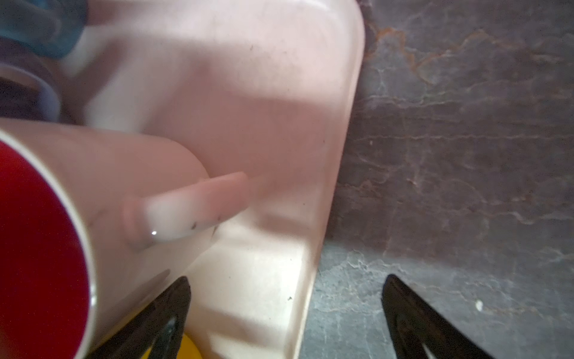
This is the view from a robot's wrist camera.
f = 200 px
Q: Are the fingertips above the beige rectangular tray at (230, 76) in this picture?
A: no
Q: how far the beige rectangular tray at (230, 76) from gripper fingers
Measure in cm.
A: 11.8cm
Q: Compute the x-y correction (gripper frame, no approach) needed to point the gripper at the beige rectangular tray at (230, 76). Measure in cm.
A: 3.4cm to the left, then 8.3cm up
